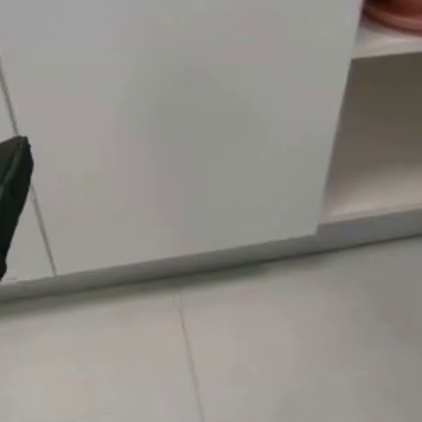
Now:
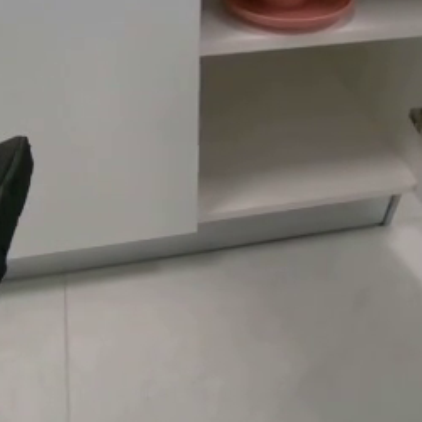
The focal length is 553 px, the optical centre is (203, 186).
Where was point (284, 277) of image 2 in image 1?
[393, 278]
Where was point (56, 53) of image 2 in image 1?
[218, 57]
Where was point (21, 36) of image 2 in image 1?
[188, 40]
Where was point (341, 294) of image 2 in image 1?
out of view
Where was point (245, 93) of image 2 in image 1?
hidden
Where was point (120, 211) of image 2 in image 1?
[247, 214]
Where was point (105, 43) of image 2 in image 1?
[265, 47]
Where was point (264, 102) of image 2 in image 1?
[359, 104]
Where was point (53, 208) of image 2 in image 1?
[185, 212]
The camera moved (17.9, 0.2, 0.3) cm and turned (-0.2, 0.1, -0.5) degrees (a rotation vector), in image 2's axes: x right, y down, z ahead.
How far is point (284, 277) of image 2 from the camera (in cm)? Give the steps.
In image 1: (393, 278)
Lens distortion: small
With the camera's turn undone = (393, 278) rotated by (0.2, -0.1, 0.5) degrees = (391, 278)
Parallax in x = 391 - 284 = 107 px
Pixels from centre = 391 - 203 = 188 px
Depth = (focal length × move right - pixels from centre × move ahead) / parallax = (553 × 17.9 - 188 × 0.3) / 107 = (9898.7 - 56.4) / 107 = 9842.3 / 107 = 92.0 cm
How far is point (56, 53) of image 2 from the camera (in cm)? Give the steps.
In image 1: (218, 57)
Lens distortion: small
With the camera's turn undone = (218, 57) rotated by (0.2, -0.1, 0.5) degrees = (218, 55)
Parallax in x = 218 - 56 = 162 px
Pixels from centre = 218 - 203 = 15 px
Depth = (focal length × move right - pixels from centre × move ahead) / parallax = (553 × 17.9 - 15 × 0.3) / 162 = (9898.7 - 4.5) / 162 = 9894.2 / 162 = 61.1 cm
